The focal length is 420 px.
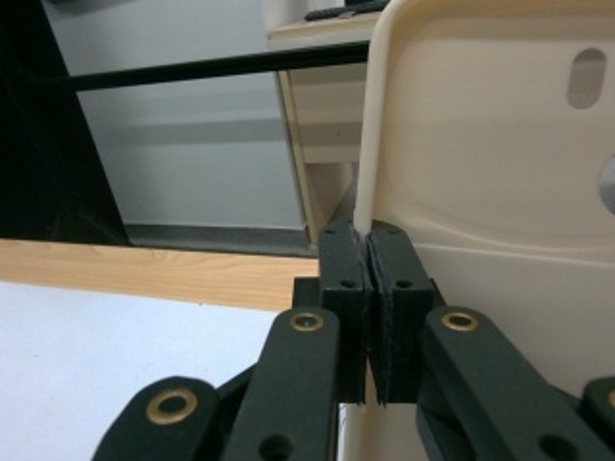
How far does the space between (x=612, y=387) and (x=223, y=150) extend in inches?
58.15

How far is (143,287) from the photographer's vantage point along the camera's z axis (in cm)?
38.9

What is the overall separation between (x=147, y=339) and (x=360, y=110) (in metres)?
1.097

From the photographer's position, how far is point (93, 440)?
228mm

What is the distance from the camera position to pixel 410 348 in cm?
7.7

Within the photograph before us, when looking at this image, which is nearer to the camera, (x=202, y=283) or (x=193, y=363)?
(x=193, y=363)

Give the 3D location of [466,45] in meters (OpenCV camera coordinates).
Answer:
(0.047, -0.055, 0.121)

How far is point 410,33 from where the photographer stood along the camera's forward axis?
12.1 centimetres

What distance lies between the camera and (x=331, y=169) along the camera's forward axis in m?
1.671

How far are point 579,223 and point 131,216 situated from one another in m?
1.857

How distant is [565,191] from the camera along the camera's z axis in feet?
0.404

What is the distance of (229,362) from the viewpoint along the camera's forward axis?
26.2 centimetres

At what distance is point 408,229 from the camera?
14.0 centimetres

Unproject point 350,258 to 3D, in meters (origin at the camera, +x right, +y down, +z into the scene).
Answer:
(0.010, 0.006, 0.091)

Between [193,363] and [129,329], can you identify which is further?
[129,329]

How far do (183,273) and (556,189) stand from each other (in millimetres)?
339

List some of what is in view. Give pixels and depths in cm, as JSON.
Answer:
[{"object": "thin wall", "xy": [368, 166], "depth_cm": 11.7}]

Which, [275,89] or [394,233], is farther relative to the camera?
[275,89]
